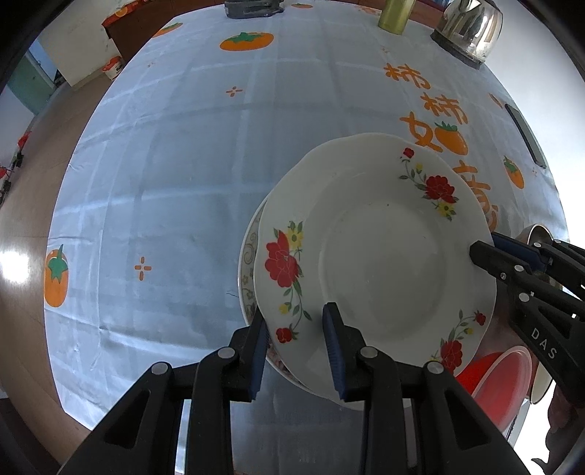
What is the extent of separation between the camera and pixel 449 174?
0.132 m

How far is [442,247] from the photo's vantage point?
14.6cm

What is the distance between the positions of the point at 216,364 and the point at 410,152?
6.60 inches

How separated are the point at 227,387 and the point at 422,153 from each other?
17.8cm

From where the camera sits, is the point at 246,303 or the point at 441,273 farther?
the point at 441,273

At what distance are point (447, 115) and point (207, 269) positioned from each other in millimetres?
355

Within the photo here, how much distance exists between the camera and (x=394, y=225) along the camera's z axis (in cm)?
14.7

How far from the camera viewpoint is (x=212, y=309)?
0.544ft

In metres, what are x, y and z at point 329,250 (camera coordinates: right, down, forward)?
(0.022, -0.001, 0.139)

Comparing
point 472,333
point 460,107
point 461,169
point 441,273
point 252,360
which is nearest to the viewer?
point 252,360

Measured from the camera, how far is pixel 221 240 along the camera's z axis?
0.177m

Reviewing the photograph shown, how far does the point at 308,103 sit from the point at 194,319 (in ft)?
0.794

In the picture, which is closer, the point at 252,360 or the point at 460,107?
the point at 252,360

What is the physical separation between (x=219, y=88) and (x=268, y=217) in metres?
0.223

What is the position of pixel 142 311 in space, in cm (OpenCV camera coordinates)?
(-13.6, 5.3, 16.2)

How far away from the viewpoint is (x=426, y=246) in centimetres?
14.7

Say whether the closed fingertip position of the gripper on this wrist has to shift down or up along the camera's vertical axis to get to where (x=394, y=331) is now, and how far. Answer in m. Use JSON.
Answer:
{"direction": "down", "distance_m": 0.021}

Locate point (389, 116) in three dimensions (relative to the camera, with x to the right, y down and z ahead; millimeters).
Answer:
(109, -157, 209)

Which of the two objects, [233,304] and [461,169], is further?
[461,169]

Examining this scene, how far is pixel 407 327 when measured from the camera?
13.9 centimetres

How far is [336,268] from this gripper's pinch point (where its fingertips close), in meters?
0.037

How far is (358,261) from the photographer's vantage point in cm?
14.2

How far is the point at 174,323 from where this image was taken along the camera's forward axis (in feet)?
0.531

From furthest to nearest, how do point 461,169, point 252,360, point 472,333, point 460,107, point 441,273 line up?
point 460,107, point 461,169, point 441,273, point 472,333, point 252,360

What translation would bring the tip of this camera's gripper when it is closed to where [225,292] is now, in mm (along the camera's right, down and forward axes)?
(-54, -3, 38)

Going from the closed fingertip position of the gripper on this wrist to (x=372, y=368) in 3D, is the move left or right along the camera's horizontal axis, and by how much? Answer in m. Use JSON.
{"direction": "right", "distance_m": 0.027}

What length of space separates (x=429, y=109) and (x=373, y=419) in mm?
333
